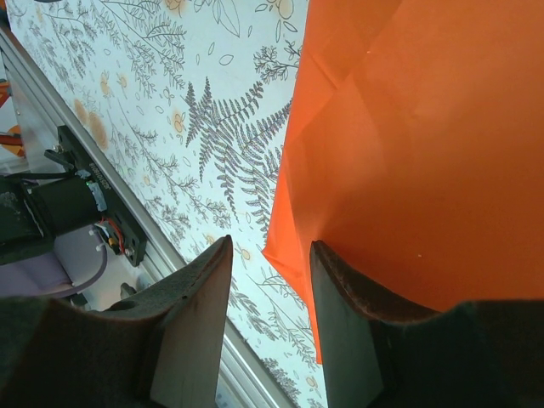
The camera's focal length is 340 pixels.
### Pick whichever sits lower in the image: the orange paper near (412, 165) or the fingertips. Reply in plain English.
In the image, the fingertips appear lower than the orange paper near (412, 165).

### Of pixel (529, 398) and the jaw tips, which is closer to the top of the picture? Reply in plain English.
The jaw tips are closer to the top edge than pixel (529, 398).

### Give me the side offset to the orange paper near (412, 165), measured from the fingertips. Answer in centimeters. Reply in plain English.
In the left-right direction, the orange paper near (412, 165) is displaced from the claw by 5.6 centimetres right.

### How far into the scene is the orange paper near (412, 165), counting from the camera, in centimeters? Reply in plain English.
The z-distance from the camera to the orange paper near (412, 165) is 12.9 centimetres.

